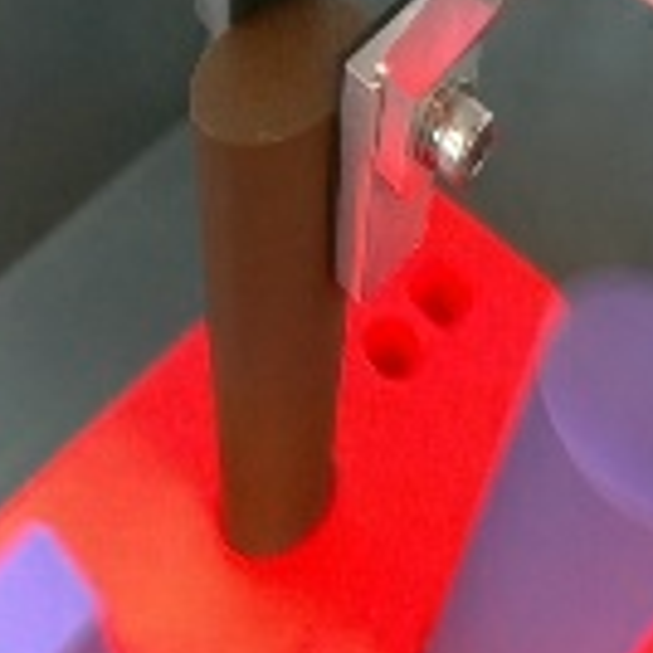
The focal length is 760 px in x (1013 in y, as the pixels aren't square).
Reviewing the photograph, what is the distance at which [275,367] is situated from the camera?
0.492ft

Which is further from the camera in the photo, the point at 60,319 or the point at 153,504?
the point at 60,319

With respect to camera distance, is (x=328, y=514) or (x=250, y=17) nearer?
(x=250, y=17)

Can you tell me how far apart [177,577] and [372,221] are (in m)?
0.10

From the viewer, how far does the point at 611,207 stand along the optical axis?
28.1cm

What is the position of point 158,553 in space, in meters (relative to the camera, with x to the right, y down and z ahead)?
(-0.045, 0.045, 0.199)

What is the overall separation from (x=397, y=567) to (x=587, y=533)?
9.8 cm

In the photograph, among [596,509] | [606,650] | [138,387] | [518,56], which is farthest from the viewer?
[518,56]

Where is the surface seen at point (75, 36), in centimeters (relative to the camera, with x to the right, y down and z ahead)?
(-10.1, -8.8, 30.1)

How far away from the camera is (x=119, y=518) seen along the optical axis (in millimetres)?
202

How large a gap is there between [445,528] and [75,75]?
20.3 cm

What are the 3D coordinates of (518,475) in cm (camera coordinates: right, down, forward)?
(2.9, 1.7, 11.8)

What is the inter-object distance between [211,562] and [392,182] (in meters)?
0.11

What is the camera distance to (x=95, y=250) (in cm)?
31.5

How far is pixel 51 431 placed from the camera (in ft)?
0.89

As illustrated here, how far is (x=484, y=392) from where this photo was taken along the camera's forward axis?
0.771ft

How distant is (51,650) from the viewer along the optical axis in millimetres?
133

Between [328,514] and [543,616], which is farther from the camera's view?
[328,514]

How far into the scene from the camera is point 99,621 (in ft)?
0.45

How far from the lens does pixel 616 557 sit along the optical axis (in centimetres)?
11.1

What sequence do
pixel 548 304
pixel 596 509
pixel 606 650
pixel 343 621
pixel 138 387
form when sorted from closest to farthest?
pixel 596 509 → pixel 606 650 → pixel 343 621 → pixel 138 387 → pixel 548 304

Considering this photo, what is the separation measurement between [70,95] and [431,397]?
17.8 centimetres

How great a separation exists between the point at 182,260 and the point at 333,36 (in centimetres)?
20.1
